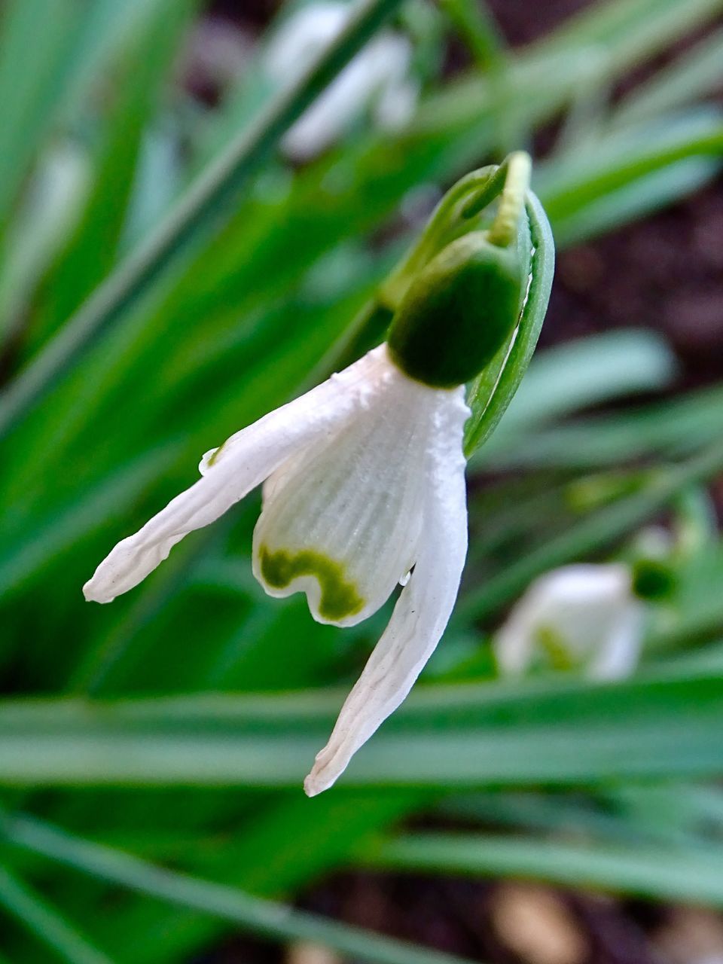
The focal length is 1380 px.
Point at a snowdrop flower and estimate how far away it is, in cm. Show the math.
Pixel: (368, 476)
Edges: (306, 789), (527, 158)
Apparent span = √((527 - 306)² + (789 - 158)²) = 669 px
True span ≈ 2.5 cm
Distance from the camera = focal length · true span / apparent span = 1380 · 2.5 / 669 = 5.2 cm
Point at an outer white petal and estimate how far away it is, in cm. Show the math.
Pixel: (413, 602)
Edges: (315, 794), (463, 392)
Apparent span = √((463 - 315)² + (794 - 392)²) = 428 px
True span ≈ 1.6 cm
Distance from the camera = focal length · true span / apparent span = 1380 · 1.6 / 428 = 5.2 cm
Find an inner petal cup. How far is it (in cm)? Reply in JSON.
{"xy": [350, 508], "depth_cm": 5.4}
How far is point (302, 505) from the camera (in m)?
0.054
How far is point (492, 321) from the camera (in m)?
0.051
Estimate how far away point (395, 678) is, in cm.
5.0
